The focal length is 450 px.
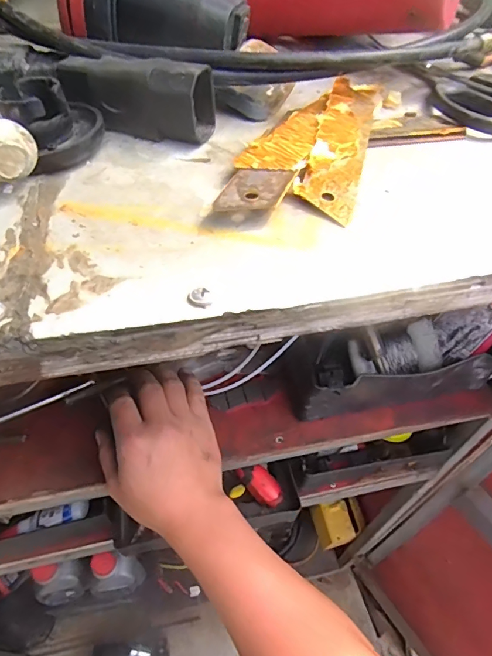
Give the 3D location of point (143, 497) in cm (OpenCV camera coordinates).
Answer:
(-8.3, 13.7, 36.1)

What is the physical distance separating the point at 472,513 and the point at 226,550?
18.59 inches

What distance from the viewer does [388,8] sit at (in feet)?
0.873

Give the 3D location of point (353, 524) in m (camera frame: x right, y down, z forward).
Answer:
(0.234, 0.428, 0.974)

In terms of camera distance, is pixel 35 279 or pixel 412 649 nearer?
pixel 35 279

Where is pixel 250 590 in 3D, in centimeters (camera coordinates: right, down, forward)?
(0.4, 19.0, 32.3)

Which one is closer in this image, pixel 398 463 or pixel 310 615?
pixel 310 615

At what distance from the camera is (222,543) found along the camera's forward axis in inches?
13.42

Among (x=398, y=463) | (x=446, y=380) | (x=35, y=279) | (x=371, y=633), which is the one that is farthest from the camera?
(x=371, y=633)

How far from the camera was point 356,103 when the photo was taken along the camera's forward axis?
0.716 ft

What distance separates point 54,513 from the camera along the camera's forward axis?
20.17 inches

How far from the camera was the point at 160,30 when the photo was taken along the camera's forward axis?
0.222 metres

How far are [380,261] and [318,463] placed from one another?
48.3cm

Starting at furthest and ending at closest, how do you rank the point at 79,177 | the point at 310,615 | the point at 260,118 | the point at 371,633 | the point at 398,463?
1. the point at 371,633
2. the point at 398,463
3. the point at 310,615
4. the point at 260,118
5. the point at 79,177

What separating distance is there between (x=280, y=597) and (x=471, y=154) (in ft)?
0.995

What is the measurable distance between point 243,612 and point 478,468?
41.5 centimetres

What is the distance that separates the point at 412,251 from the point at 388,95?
11.9 centimetres

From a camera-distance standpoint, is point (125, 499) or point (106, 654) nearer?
point (125, 499)

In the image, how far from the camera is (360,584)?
1.116 meters

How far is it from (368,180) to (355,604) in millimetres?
1183

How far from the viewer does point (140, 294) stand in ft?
0.467

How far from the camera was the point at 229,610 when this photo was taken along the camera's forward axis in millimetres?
321

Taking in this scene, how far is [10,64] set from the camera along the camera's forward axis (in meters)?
0.209
